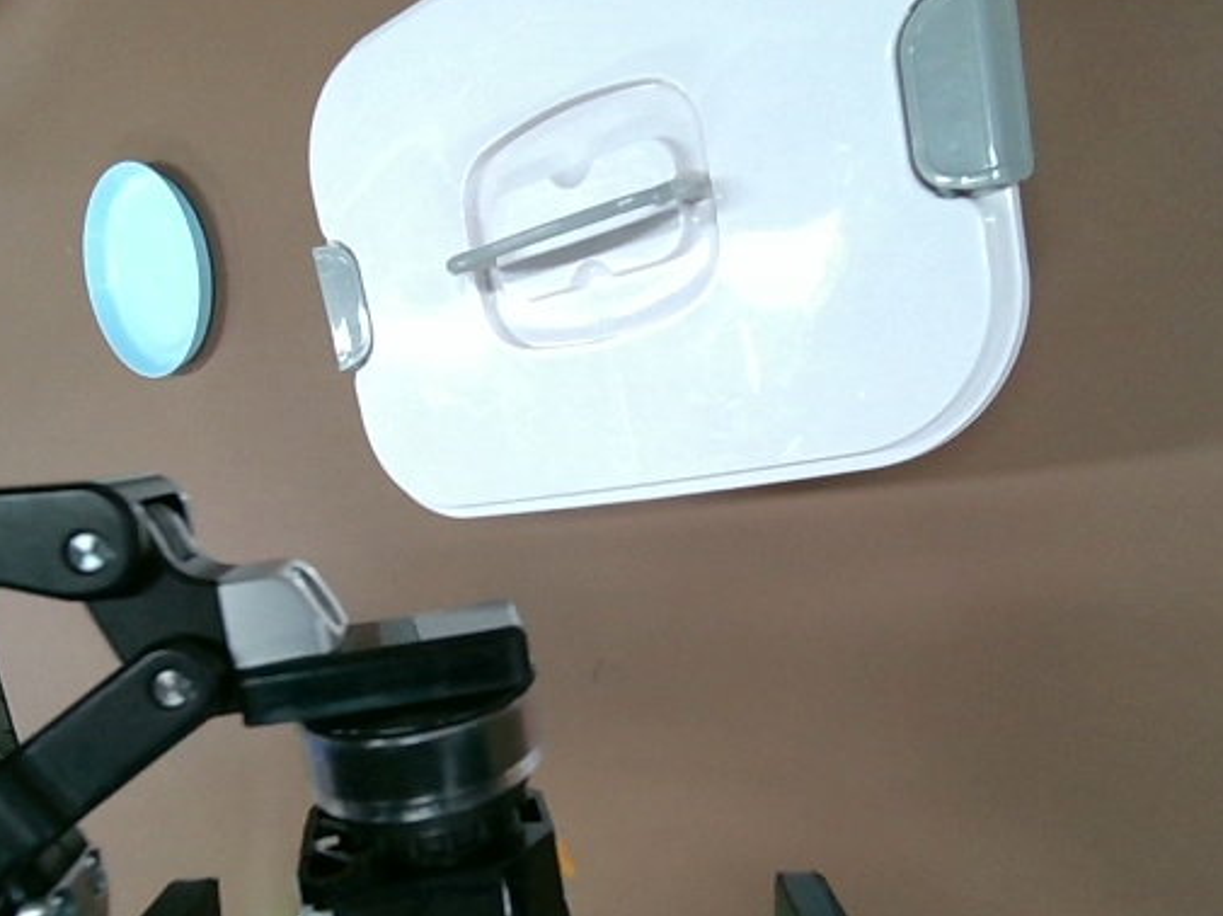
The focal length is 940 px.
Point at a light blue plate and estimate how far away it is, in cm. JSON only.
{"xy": [144, 238], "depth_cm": 83.4}
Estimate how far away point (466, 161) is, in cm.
42.7
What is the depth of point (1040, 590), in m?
0.468
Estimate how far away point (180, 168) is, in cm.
79.5
